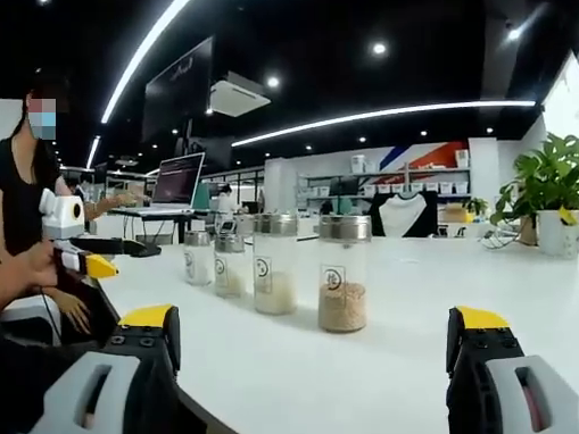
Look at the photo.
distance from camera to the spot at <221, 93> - 118.5 inches
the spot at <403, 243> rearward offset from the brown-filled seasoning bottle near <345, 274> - 26.5 inches
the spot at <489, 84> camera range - 91.9 inches
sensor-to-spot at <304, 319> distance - 10.3 inches
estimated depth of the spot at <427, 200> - 44.2 inches
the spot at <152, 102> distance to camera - 39.0 inches
